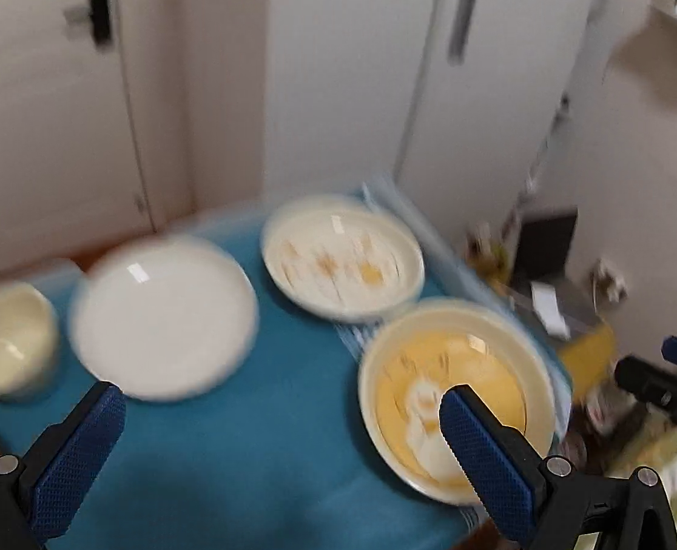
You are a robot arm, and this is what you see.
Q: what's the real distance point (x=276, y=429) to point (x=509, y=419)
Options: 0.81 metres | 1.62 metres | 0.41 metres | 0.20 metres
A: 0.20 metres
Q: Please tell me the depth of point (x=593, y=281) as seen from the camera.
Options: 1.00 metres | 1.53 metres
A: 1.00 metres
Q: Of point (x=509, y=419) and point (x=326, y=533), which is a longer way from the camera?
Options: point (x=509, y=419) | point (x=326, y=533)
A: point (x=509, y=419)
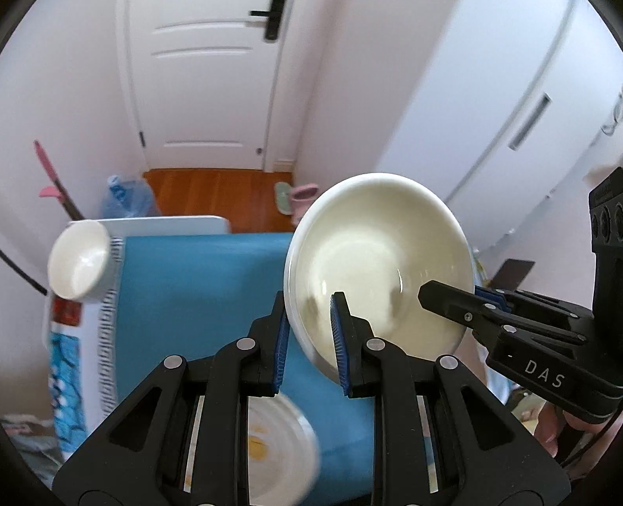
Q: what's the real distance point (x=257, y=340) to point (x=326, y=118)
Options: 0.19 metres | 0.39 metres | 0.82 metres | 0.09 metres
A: 0.82 metres
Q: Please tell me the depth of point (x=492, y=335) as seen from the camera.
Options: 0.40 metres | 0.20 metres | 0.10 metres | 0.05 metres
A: 0.10 metres
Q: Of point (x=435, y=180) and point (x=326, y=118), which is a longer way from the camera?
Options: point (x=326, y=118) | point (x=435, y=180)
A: point (x=326, y=118)
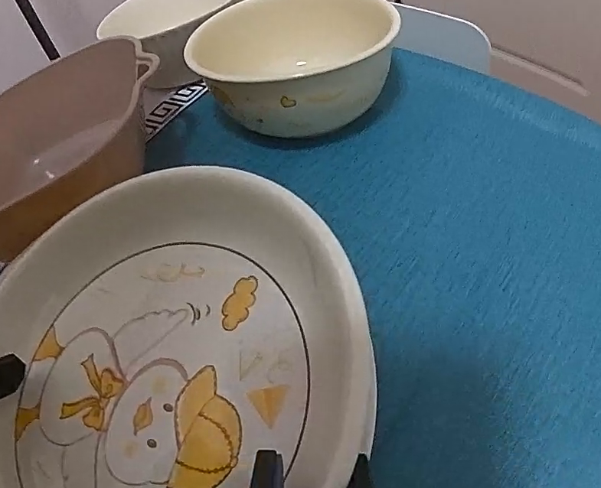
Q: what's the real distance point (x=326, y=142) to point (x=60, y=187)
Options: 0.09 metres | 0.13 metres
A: 0.13 metres
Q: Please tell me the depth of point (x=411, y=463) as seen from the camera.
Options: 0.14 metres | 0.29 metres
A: 0.14 metres
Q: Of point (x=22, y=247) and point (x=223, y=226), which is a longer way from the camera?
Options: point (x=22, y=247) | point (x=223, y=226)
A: point (x=22, y=247)
